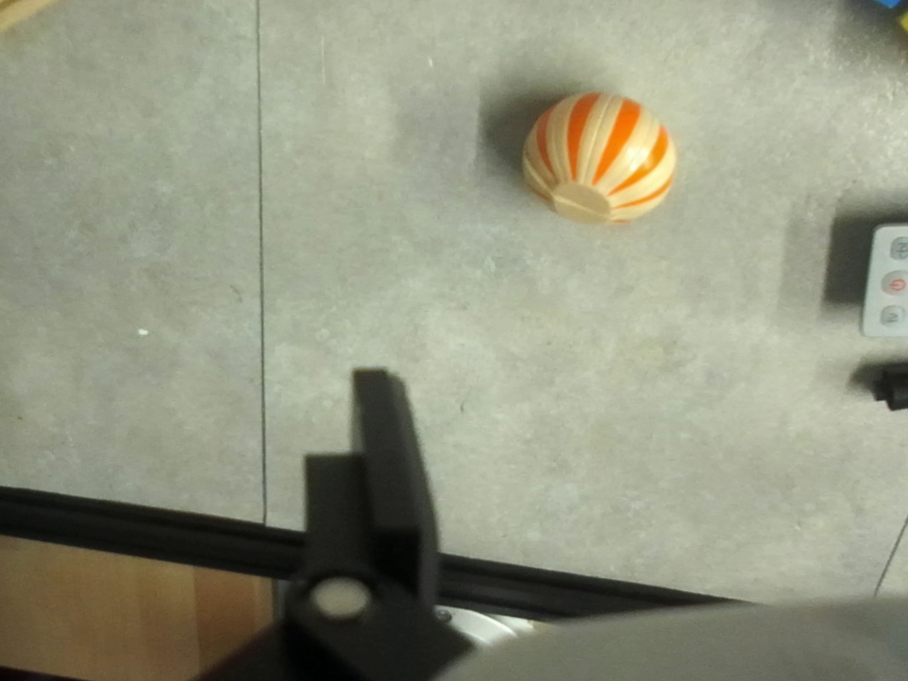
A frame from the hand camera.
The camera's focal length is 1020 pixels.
**Question:** is a 30 millimetres opening between the fingers wide enough for the orange-striped ball?
**Answer:** No.

**Question:** Which way does the orange-striped ball need to move, left or right, to be horizontally centred in the photo?
**Answer:** left

